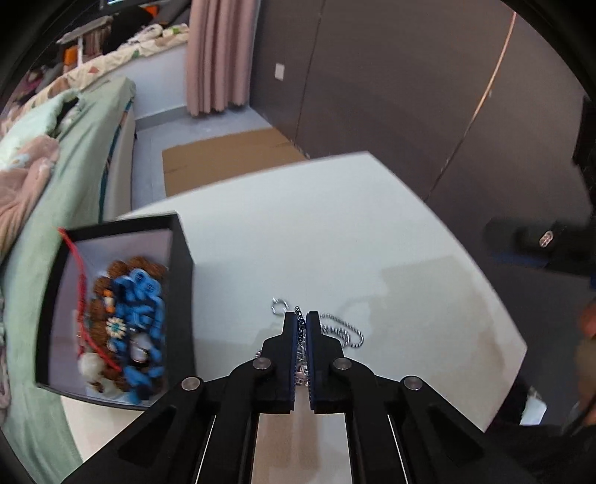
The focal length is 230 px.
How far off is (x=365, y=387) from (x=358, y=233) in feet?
0.566

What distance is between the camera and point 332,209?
0.761 feet

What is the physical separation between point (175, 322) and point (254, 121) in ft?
4.759

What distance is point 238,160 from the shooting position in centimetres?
96.8

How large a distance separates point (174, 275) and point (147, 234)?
4.1 centimetres

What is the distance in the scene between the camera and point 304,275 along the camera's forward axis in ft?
0.608

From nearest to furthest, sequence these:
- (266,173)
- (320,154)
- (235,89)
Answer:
(266,173), (320,154), (235,89)

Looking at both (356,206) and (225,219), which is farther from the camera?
(356,206)

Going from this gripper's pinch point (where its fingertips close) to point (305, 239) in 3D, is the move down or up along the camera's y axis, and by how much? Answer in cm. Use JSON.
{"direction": "up", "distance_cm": 5.3}

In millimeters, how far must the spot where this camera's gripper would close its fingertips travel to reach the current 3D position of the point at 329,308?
49

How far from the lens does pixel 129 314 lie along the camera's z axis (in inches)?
4.48

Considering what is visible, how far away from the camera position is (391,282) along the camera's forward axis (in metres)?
0.194

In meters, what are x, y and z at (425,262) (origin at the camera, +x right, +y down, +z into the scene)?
(0.130, 0.003, 0.213)

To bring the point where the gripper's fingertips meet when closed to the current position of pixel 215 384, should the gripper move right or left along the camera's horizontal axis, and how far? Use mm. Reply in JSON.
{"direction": "left", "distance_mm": 31}

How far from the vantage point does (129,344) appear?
104 millimetres

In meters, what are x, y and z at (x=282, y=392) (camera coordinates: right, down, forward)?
(-0.006, 0.047, 0.071)

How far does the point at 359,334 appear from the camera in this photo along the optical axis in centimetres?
16.4

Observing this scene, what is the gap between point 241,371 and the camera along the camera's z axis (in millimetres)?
76

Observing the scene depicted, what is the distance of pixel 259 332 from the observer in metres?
0.154

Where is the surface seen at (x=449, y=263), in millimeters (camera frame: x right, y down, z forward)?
(167, 5, 217)

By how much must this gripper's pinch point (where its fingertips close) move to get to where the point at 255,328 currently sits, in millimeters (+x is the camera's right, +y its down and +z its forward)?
(-31, 14, 24)

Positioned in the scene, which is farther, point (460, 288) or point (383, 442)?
point (460, 288)

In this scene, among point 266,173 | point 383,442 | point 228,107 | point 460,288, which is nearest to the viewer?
point 383,442

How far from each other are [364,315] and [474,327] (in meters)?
0.130

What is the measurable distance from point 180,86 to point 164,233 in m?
1.553

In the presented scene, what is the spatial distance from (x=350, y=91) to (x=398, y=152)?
30.2 centimetres
